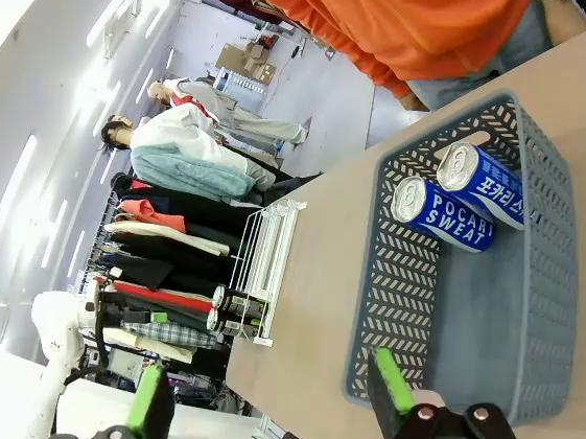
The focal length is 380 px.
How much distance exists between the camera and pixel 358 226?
0.752 metres

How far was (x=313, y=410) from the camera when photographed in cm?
66.1

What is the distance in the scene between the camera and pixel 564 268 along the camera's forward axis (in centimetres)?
28.1

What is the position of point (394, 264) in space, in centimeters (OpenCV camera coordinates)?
(12.5, 5.5, 45.2)

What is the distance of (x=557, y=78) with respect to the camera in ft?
1.250

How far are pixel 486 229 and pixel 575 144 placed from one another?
15.3 cm

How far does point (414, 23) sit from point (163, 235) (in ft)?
4.009

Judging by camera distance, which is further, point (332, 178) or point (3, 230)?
point (3, 230)

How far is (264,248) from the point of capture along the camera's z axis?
119.8cm

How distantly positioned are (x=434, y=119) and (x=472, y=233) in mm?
285

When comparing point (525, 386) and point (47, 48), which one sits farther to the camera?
point (47, 48)

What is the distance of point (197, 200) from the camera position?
67.50 inches

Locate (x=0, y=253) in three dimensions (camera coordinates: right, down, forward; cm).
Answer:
(-269.2, 28.7, 274.0)

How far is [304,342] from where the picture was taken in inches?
31.31

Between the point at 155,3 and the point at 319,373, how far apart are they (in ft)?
17.009

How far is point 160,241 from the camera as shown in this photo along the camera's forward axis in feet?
4.751

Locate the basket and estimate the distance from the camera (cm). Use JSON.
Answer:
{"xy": [512, 330], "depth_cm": 35.8}

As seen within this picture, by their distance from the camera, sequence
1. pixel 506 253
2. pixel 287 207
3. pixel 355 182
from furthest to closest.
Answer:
pixel 287 207
pixel 355 182
pixel 506 253
